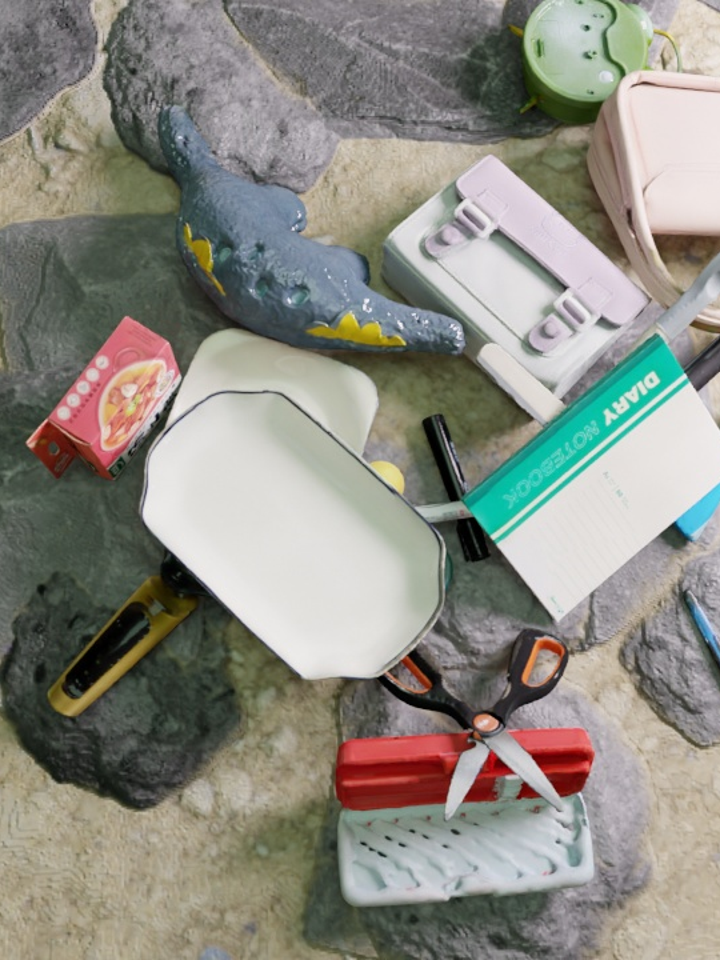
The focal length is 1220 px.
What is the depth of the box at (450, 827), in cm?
94.4
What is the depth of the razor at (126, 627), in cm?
97.4
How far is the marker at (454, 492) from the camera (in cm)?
104.5
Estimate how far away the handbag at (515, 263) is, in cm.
106.0
